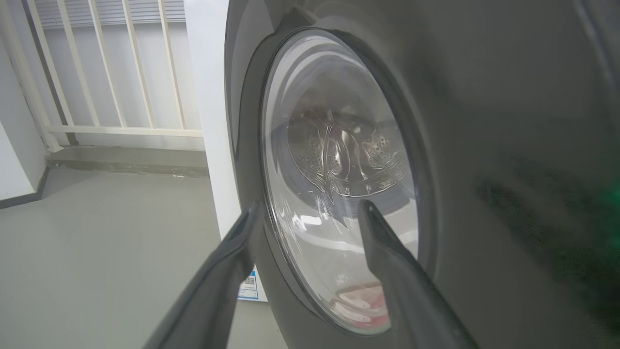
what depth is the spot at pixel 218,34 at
36.4 cm.
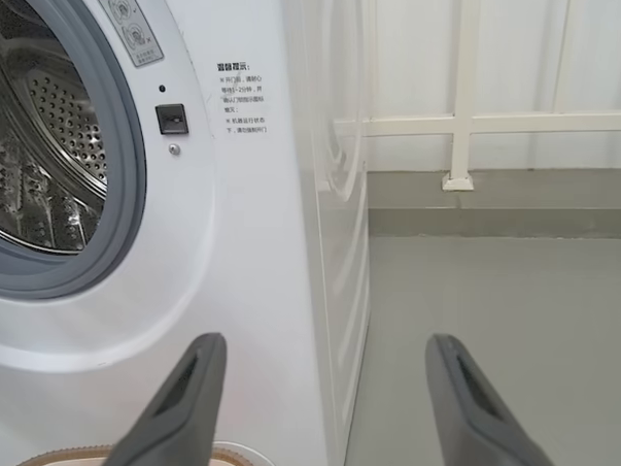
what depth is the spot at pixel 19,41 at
62.7 cm.
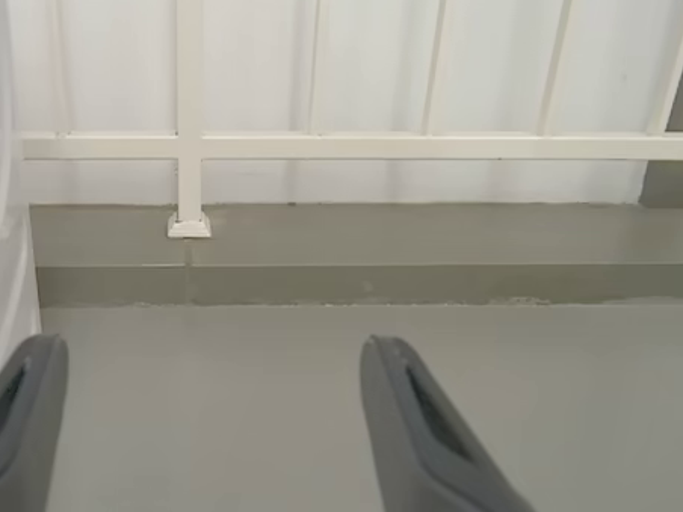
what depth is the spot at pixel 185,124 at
102.5 cm.
